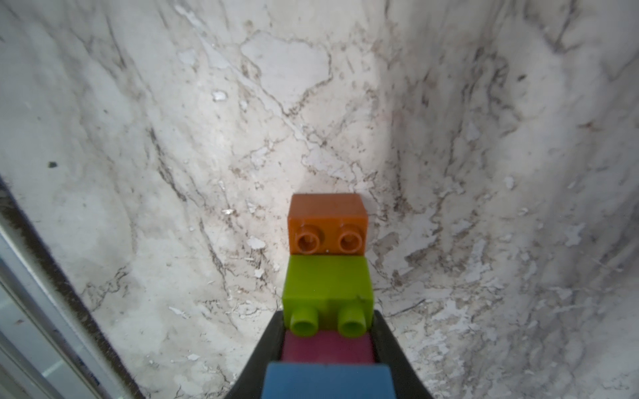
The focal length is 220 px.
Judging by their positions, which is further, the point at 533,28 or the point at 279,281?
the point at 279,281

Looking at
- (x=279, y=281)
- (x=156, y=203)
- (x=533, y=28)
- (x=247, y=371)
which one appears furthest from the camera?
(x=279, y=281)

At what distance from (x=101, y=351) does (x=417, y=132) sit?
0.726 feet

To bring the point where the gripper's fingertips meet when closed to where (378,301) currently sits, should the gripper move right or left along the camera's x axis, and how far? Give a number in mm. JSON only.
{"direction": "right", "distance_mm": 35}

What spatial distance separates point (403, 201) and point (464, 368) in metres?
0.160

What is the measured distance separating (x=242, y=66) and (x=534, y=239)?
166mm

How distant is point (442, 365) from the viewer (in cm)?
17.2

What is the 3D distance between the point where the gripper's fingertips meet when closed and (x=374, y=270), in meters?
0.045

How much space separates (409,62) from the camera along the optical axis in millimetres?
83

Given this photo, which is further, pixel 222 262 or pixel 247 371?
pixel 222 262

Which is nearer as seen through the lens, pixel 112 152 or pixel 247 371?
pixel 247 371

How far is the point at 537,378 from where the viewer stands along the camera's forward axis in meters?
0.191

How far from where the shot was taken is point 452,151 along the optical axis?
0.099m

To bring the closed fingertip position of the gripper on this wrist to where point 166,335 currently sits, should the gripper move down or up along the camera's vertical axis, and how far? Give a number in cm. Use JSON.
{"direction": "down", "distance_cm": 3.0}

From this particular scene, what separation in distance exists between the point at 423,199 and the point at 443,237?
27 millimetres

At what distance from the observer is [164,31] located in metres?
0.075

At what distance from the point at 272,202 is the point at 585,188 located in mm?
154

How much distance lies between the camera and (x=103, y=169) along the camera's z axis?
0.093 meters

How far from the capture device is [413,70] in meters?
0.084

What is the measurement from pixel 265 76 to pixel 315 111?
22 mm

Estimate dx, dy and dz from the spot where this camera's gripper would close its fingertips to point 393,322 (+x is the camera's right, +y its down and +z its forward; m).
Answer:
(0.047, 0.025, 0.052)

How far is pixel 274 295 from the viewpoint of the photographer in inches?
5.13

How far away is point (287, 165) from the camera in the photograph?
97mm

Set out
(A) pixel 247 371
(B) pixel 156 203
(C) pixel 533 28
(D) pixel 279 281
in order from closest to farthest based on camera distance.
1. (A) pixel 247 371
2. (C) pixel 533 28
3. (B) pixel 156 203
4. (D) pixel 279 281

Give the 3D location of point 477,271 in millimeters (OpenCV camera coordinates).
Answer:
(91, 40, 131)

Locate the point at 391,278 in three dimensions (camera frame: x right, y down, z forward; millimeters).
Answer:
(41, 43, 130)

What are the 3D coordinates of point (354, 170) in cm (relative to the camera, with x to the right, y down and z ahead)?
(1.5, -1.1, 10.0)
